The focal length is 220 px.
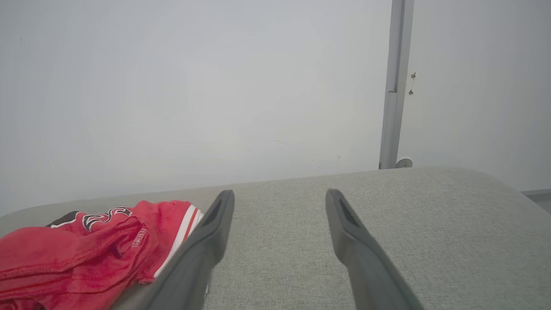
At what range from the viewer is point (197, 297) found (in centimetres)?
6.9

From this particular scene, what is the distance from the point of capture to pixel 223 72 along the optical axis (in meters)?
0.495

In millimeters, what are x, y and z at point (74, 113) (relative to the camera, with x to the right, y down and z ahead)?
(-492, -101, 535)

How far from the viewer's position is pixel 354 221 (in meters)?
0.084

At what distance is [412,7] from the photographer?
46.7cm

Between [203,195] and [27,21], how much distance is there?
0.543 meters

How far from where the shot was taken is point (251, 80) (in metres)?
0.502

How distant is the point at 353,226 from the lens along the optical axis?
0.264 feet

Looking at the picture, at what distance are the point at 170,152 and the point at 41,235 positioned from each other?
35.2cm

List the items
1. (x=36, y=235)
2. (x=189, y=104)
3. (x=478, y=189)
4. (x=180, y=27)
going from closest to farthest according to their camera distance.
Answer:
(x=36, y=235) → (x=478, y=189) → (x=180, y=27) → (x=189, y=104)

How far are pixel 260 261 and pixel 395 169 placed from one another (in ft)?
0.989

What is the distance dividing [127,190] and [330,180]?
1.838 feet

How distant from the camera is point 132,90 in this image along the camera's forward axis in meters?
0.509

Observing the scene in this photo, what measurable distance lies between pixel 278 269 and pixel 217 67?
16.58 inches

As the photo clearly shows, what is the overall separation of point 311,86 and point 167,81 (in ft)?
1.061

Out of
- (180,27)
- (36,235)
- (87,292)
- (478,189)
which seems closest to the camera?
(87,292)

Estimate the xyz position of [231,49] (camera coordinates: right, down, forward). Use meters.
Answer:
(-0.094, -0.224, 0.476)

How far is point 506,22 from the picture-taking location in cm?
48.4

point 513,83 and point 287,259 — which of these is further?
point 513,83

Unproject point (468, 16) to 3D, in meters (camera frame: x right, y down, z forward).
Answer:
(0.428, -0.309, 0.482)

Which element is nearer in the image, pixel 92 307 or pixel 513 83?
pixel 92 307

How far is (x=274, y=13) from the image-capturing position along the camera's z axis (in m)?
0.449
